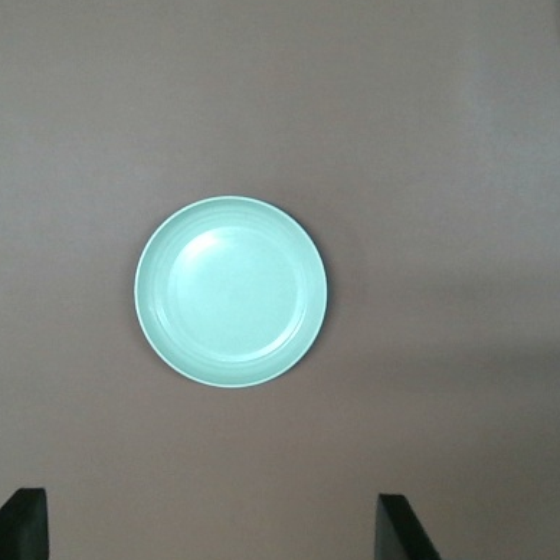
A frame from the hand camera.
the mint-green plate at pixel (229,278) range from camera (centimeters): 60
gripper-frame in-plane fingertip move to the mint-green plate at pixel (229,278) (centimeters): left 1 / up 6
